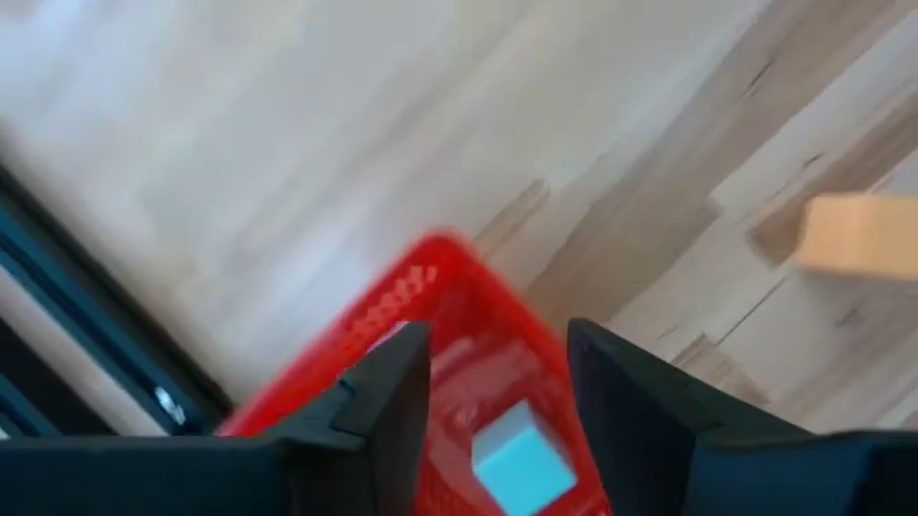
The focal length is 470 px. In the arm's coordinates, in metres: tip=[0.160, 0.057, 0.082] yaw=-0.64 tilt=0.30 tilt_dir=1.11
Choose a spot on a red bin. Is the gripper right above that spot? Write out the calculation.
Red bin: at (498, 360)
Where the gripper would land: (498, 296)
Offset right in the picture ≈ 0.001 m
Offset up in the picture ≈ -0.029 m
Picture right, in the arm's axes = (cos(yaw), sin(yaw)) = (cos(-0.64), sin(-0.64)) = (0.802, -0.597)
Picture up, in the arm's axes = (-sin(yaw), cos(yaw)) = (0.597, 0.802)
Move = offset right × picture right + offset up × picture up = 0.001 × (0.802, -0.597) + (-0.029) × (0.597, 0.802) = (-0.017, -0.024) m
Target = tip + move = (0.160, 0.057) + (-0.017, -0.024) = (0.143, 0.033) m
Distance to move = √((-0.017)² + (-0.024)²) = 0.029 m
Lined up (within 0.02 m)? 0.029 ≥ 0.02, so no
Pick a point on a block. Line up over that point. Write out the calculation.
Block: at (524, 472)
Where the gripper would land: (498, 296)
Offset right in the picture ≈ 0.010 m
Offset up in the picture ≈ -0.066 m
Picture right, in the arm's axes = (cos(yaw), sin(yaw)) = (cos(-0.64), sin(-0.64)) = (0.802, -0.597)
Picture up, in the arm's axes = (-sin(yaw), cos(yaw)) = (0.597, 0.802)
Move = offset right × picture right + offset up × picture up = 0.010 × (0.802, -0.597) + (-0.066) × (0.597, 0.802) = (-0.031, -0.059) m
Target = tip + move = (0.160, 0.057) + (-0.031, -0.059) = (0.129, -0.002) m
Distance to move = √((-0.031)² + (-0.059)²) = 0.067 m
Lined up before moving (within 0.02 m)? 0.067 ≥ 0.02, so no
